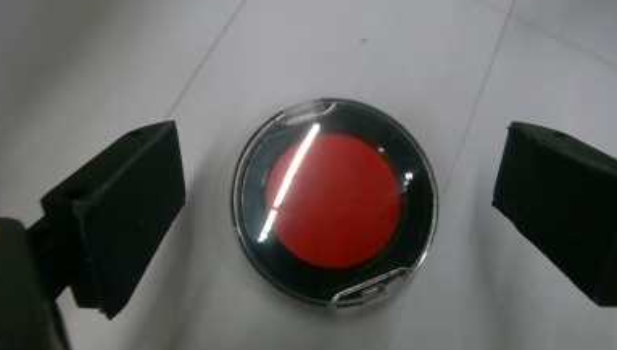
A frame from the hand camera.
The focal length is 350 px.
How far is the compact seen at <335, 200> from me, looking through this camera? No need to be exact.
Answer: 4 inches
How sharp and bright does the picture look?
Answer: Somewhat dim, grainy and slightly soft
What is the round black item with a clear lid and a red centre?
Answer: It looks like a makeup compact
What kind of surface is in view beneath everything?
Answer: It is a plain whitish surface with a few thin, faint lines across it.
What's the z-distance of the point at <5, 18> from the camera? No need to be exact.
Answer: 5 inches
